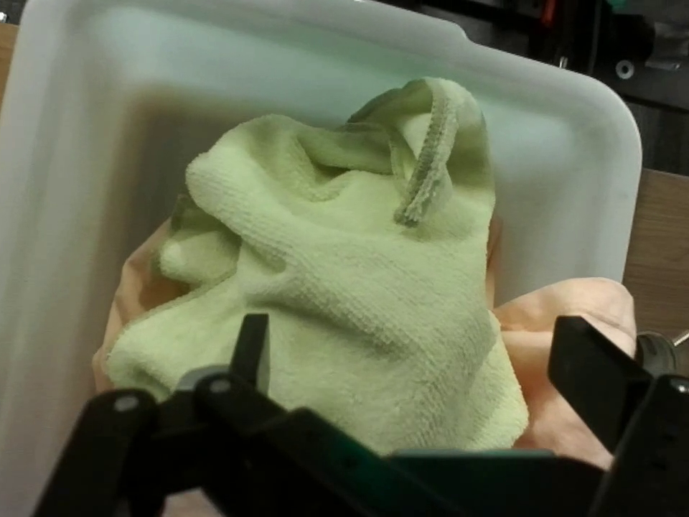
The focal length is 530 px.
1. Not the pixel distance, the real one: how far is the green towel at (368, 272) from the point at (443, 26)?
A. 28.4 cm
B. 11.2 cm
C. 7.0 cm
D. 17.8 cm
B.
2. Do you think the point at (506, 282) or the point at (425, 372) is closer to the camera?
A. the point at (506, 282)
B. the point at (425, 372)
B.
3. Could you estimate how far the green towel at (368, 272) is from the camera?
A. 20.3 cm
B. 13.7 cm
A.
4. I want to know how far the point at (323, 441) is from the camera.
A. 9.0 cm
B. 4.8 cm
A.
5. How far apart are the point at (323, 441) and the point at (506, 282) in real space, point to point?
A. 11.9 cm
B. 24.5 cm
B.
6. depth of the point at (443, 26)
A. 50.0 cm
B. 22.7 cm
C. 109.8 cm
D. 10.3 cm
B.
7. What distance separates the point at (326, 94) from the camera?
A. 55.5 cm
B. 13.7 cm
C. 27.6 cm
D. 6.8 cm
C.
8. Which of the point at (459, 83) and the point at (152, 438) is at the greater distance from the camera?
A. the point at (152, 438)
B. the point at (459, 83)
B.
